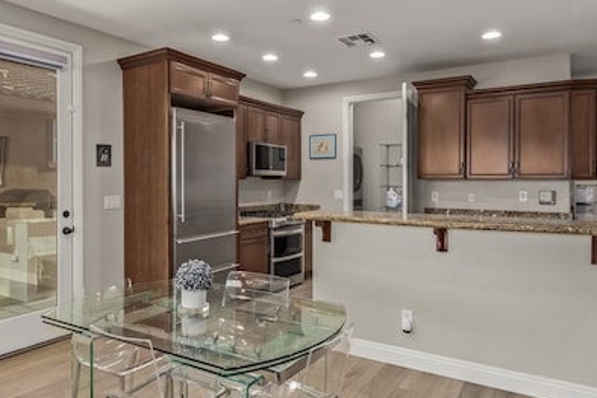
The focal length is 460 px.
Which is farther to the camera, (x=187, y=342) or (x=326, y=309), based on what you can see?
(x=326, y=309)

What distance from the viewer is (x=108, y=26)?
12.7 ft

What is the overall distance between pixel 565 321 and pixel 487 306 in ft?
1.46

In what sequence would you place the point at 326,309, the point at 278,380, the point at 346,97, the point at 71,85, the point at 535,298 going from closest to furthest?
the point at 278,380 → the point at 326,309 → the point at 535,298 → the point at 71,85 → the point at 346,97

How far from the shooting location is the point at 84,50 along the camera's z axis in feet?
12.7

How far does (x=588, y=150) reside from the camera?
4.68 meters

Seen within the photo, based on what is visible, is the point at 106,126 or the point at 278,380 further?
the point at 106,126

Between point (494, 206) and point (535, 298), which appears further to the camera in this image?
point (494, 206)

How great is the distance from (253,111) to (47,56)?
2.53m

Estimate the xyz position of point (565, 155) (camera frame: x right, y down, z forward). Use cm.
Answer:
(268, -45, 465)

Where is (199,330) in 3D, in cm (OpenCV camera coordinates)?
(-43, 57, 199)

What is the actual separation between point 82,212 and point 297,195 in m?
3.32

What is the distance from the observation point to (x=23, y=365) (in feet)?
10.7

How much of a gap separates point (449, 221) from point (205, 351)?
205 centimetres

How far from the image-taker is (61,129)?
12.1ft

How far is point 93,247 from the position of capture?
399cm

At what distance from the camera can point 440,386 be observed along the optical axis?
305 centimetres

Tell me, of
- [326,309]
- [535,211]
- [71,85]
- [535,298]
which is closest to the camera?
[326,309]

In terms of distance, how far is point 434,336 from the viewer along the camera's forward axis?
328cm

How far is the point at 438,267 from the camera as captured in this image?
10.7 ft

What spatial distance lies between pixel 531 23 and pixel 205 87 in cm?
290

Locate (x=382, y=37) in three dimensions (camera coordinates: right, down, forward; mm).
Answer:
(778, -1513, 4210)

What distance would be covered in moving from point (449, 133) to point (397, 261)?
2.29 meters
